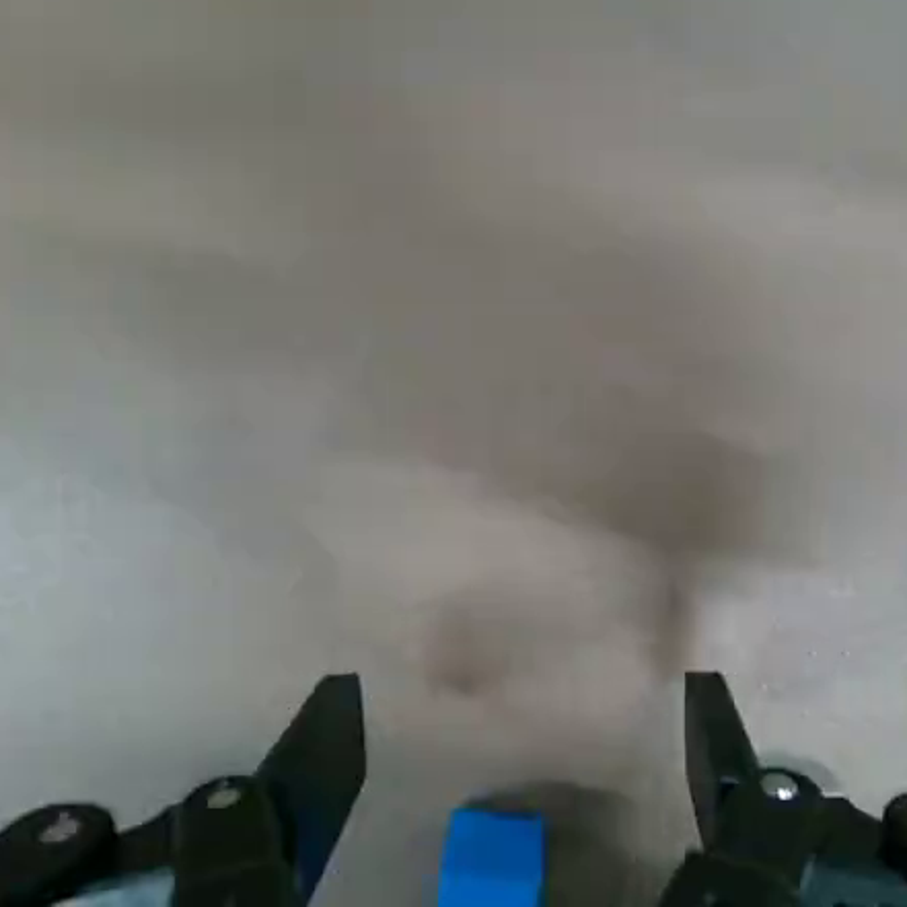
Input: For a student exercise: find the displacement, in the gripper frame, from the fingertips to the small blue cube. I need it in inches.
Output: left by 0.3, down by 1.2 and back by 0.1
